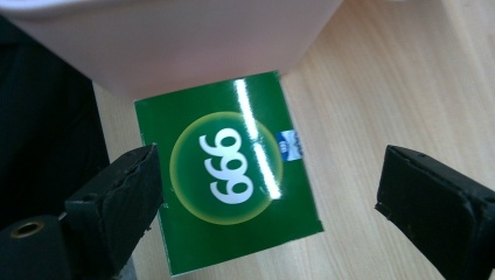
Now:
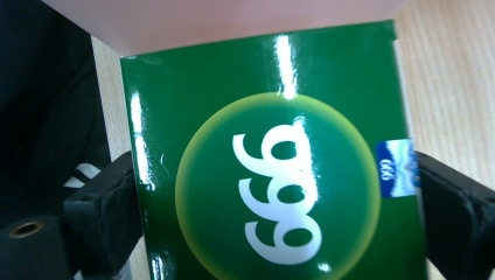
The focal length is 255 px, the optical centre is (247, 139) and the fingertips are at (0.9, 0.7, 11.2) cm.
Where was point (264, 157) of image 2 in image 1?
[217, 146]
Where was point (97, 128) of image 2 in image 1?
[89, 163]
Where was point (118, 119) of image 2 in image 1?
[117, 146]
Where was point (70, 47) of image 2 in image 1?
[71, 96]
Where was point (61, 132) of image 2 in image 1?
[59, 167]
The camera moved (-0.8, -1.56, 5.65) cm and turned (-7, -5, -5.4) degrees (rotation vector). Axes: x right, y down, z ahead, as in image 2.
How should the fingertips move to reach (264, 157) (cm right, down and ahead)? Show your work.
Same point in image 1: (217, 146)
Lens distortion: small
Corrected for the turn = (217, 146) rotated by (7, 5, 5.4) degrees = (240, 113)
Parallax in y = 113 - 157 = -44 px
Pixels from centre = 113 - 139 = -26 px
Depth = (focal length * move down - pixels from centre * move ahead) / parallax = (255 * (-1.56) - (-26) * 5.65) / (-44) = (-397.8 - (-146.9)) / (-44) = -250.9 / (-44) = 5.7 cm
Right of the camera = (x - centre x) * depth / focal length = (264 - 247) * 5.7 / 255 = 0.4 cm
Down from the camera = (y - centre y) * depth / focal length = (157 - 139) * 5.7 / 255 = 0.4 cm
From the fingertips = (right, down, depth) - fingertips = (0.4, 0.4, 5.7) - (0.9, 0.7, 11.2) = (-0.5, -0.3, -5.5) cm
Is that point where the fingertips would close? no
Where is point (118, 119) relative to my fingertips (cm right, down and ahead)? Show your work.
Same point in image 1: (117, 146)
Lens distortion: small
Corrected for the turn = (117, 146) rotated by (7, 5, 5.4) degrees = (144, 104)
Parallax in x = 144 - 118 = 26 px
Pixels from centre = 144 - 247 = -103 px
Depth = (focal length * move right - pixels from centre * move ahead) / parallax = (255 * (-0.8) - (-103) * 5.65) / 26 = (-204 - (-581.95)) / 26 = 377.95 / 26 = 14.5 cm
Right of the camera = (x - centre x) * depth / focal length = (118 - 247) * 14.5 / 255 = -7.3 cm
Down from the camera = (y - centre y) * depth / focal length = (119 - 139) * 14.5 / 255 = -1.1 cm
From the fingertips = (right, down, depth) - fingertips = (-7.3, -1.1, 14.5) - (0.9, 0.7, 11.2) = (-8.2, -1.8, 3.3) cm
Is that point where the fingertips would close? no
